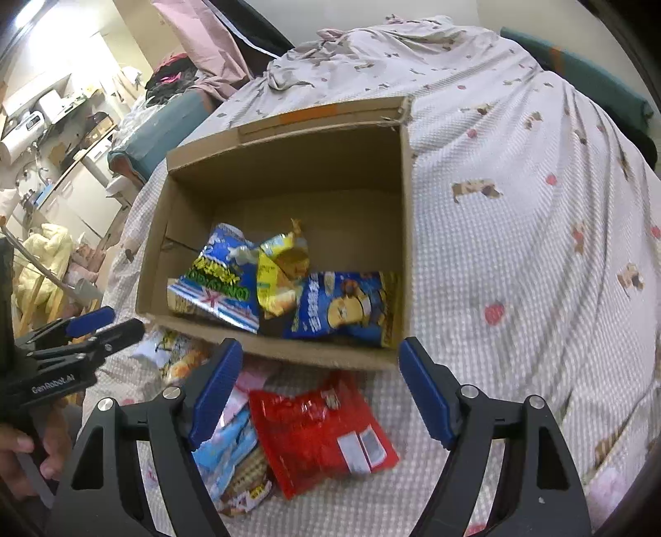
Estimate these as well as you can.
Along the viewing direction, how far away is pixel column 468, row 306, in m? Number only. 0.218
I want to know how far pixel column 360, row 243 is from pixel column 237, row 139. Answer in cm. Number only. 30.7
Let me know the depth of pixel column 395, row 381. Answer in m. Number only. 0.201
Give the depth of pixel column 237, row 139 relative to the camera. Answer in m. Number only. 0.391
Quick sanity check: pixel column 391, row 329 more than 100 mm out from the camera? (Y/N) Y
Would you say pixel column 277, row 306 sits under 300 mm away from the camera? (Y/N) Y
